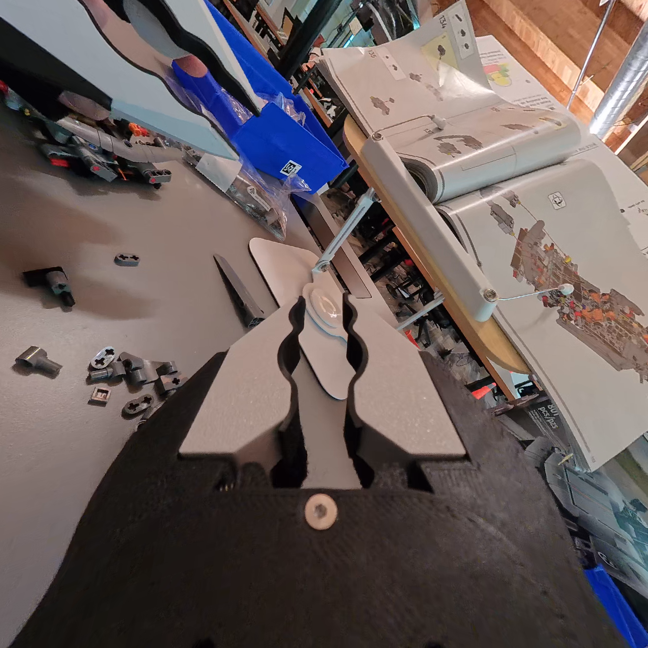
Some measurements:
What's the range from the camera to the blue bin located at (280, 140) in centimetres? Leave out the unit.
Answer: 44
Along the viewing direction, how far away is the grey table located at (157, 228) in centimetres? Leave out the unit.
Answer: 24
what depth is the spot at (167, 15) at
Measure in centimetres. Leave out the unit.
Answer: 13
Is the open instruction booklet located at (472, 105) in front of the spot at (355, 229), as seen from the camera? Answer yes or no.
Answer: yes
Which of the spot at (471, 373) and the spot at (628, 113) is at the front, depth-wise?
Answer: spot at (628, 113)
Depth comparison between the spot at (349, 202) and the spot at (261, 356): which is farther?
Answer: spot at (349, 202)
Report the depth value at the spot at (352, 38). Measure in centimetres. Leave out the unit.
Answer: 321
